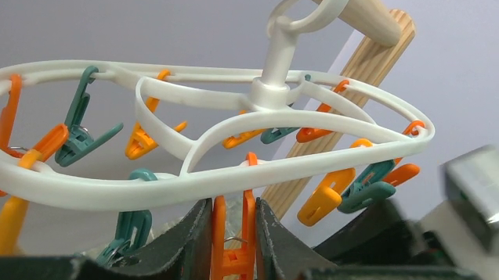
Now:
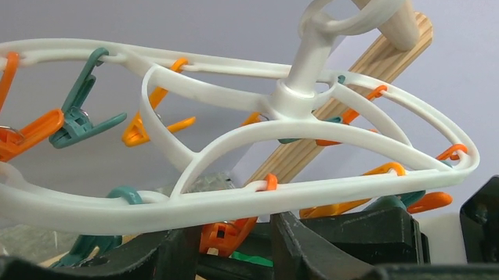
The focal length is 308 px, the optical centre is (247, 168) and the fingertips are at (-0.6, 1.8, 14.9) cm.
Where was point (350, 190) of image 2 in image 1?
[324, 162]
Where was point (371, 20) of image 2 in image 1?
[326, 16]
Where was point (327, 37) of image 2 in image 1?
[292, 36]
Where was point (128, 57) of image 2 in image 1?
[116, 73]
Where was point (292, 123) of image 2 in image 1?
[272, 114]
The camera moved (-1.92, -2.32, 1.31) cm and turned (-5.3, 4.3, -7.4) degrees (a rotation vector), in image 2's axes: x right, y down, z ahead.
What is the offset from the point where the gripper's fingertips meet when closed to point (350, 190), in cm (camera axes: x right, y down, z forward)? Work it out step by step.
Match in image 1: (324, 162)
Lens distortion: small
Without the rotation = (324, 162) rotated by (5.3, -4.3, 7.4) degrees = (302, 142)
Shift in x = 302 - 350 = -48 px
Pixels from centre = 302 - 247 = 55 px
Depth = (focal length · move right - pixels from centre · move ahead) / shift = (308 · (-1.92) - 55 · 1.31) / (-48) = (-591.36 - 72.05) / (-48) = -663.41 / (-48) = 13.8 cm
Right of the camera = (x - centre x) · depth / focal length = (350 - 247) · 13.8 / 308 = 4.6 cm
Down from the camera = (y - centre y) · depth / focal length = (190 - 168) · 13.8 / 308 = 1.0 cm
Offset = (right, down, depth) - fingertips = (4.6, 1.0, 13.8) - (-0.6, 1.8, 14.9) = (5.2, -0.8, -1.1) cm
Between the fingers? no
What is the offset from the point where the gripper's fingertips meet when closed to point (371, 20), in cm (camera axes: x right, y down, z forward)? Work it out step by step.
Match in image 1: (326, 16)
Lens distortion: small
Without the rotation = (326, 16) rotated by (5.3, -4.3, 7.4) degrees = (326, -7)
Shift in x = 326 - 371 = -45 px
Pixels from centre = 326 - 247 = 79 px
Depth = (focal length · move right - pixels from centre · move ahead) / shift = (308 · (-1.92) - 79 · 1.31) / (-45) = (-591.36 - 103.49) / (-45) = -694.85 / (-45) = 15.4 cm
Right of the camera = (x - centre x) · depth / focal length = (371 - 247) · 15.4 / 308 = 6.2 cm
Down from the camera = (y - centre y) · depth / focal length = (20 - 168) · 15.4 / 308 = -7.4 cm
Offset = (right, down, depth) - fingertips = (6.2, -7.4, 15.4) - (-0.6, 1.8, 14.9) = (6.8, -9.2, 0.5) cm
Between the fingers? no
